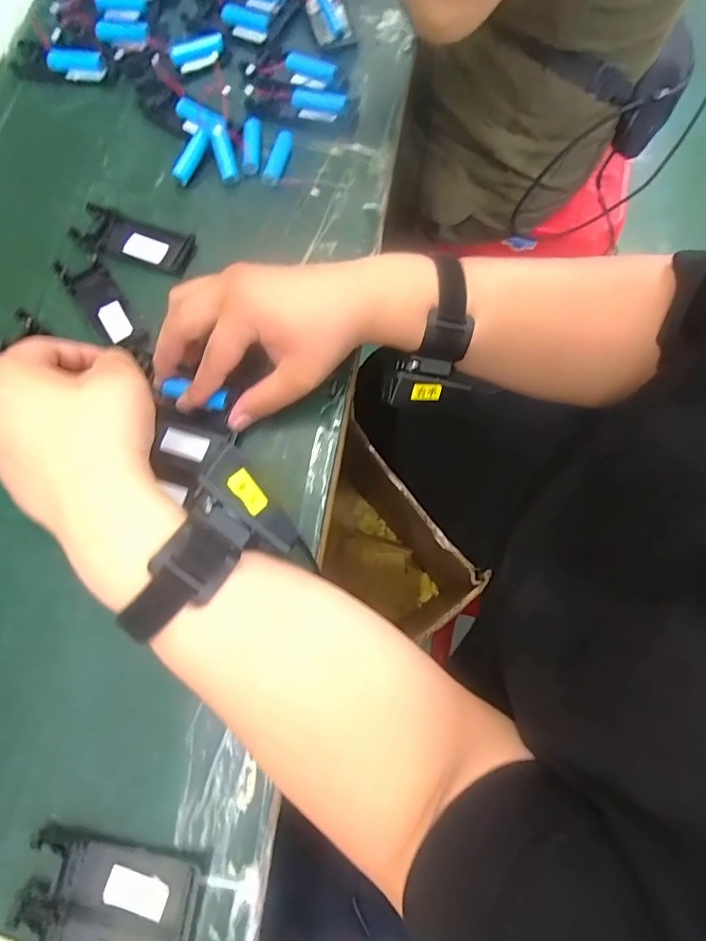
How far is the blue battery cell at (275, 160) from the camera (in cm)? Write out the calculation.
Edges: (289, 130), (268, 183)
Physical span ≈ 5.1 cm
Span in the image = √((289 − 268)² + (183 − 130)²) = 57 px
Focal length ≈ 480 px
Depth = focal length × physical span / span in the image = 480 × 5.1 / 57 = 42.9 cm
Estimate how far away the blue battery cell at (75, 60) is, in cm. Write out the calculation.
Edges: (45, 59), (104, 62)
Physical span ≈ 5.6 cm
Span in the image = √((104 − 45)² + (62 − 59)²) = 59 px
Depth = focal length × physical span / span in the image = 480 × 5.6 / 59 = 45.6 cm
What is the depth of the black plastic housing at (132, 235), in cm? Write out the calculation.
Edges: (71, 228), (188, 266)
Physical span ≈ 10.6 cm
Span in the image = √((188 − 71)² + (266 − 228)²) = 123 px
Depth = focal length × physical span / span in the image = 480 × 10.6 / 123 = 41.4 cm
